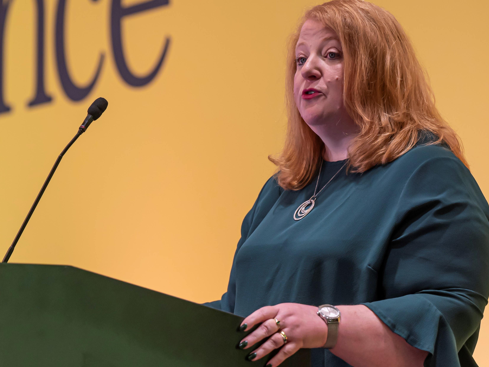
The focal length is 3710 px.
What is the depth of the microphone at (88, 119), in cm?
628.7
